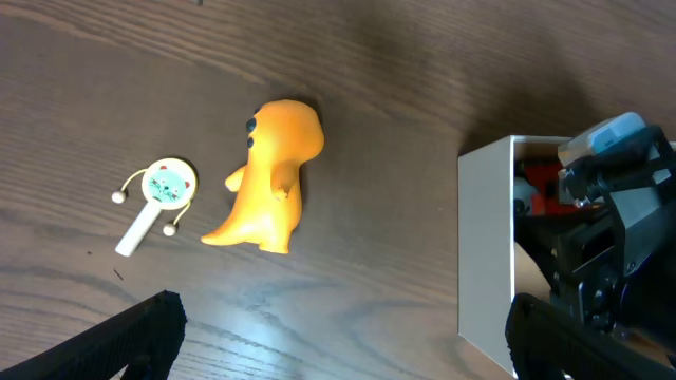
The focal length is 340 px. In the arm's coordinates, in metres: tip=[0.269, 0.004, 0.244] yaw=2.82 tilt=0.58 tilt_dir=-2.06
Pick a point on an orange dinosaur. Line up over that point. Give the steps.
Orange dinosaur: pixel (268, 181)
Spot straight below the gripper: (313, 252)
Error right in the picture ≈ -0.040 m
Error up in the picture ≈ 0.063 m
Picture right, in the arm's axes = (cos(yaw), sin(yaw)) = (cos(2.82), sin(2.82)) = (-0.949, 0.316)
Picture up, in the arm's axes = (-sin(yaw), cos(yaw)) = (-0.316, -0.949)
Move = error right × picture right + error up × picture up = -0.040 × (-0.949, 0.316) + 0.063 × (-0.316, -0.949) = (0.018, -0.072) m
Target = tip + move = (0.269, 0.004) + (0.018, -0.072) = (0.287, -0.068) m
Length of the move = √(0.018² + (-0.072)²) = 0.074 m
Lined up before the move (within 0.02 m)? 0.074 ≥ 0.02, so no
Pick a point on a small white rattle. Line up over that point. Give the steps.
Small white rattle: pixel (158, 192)
Spot straight below the gripper: (313, 252)
Error right in the picture ≈ -0.150 m
Error up in the picture ≈ 0.057 m
Picture right, in the arm's axes = (cos(yaw), sin(yaw)) = (cos(2.82), sin(2.82)) = (-0.949, 0.316)
Picture up, in the arm's axes = (-sin(yaw), cos(yaw)) = (-0.316, -0.949)
Move = error right × picture right + error up × picture up = -0.150 × (-0.949, 0.316) + 0.057 × (-0.316, -0.949) = (0.124, -0.101) m
Target = tip + move = (0.269, 0.004) + (0.124, -0.101) = (0.393, -0.097) m
Length of the move = √(0.124² + (-0.101)²) = 0.160 m
Lined up before the move (within 0.02 m)? 0.160 ≥ 0.02, so no
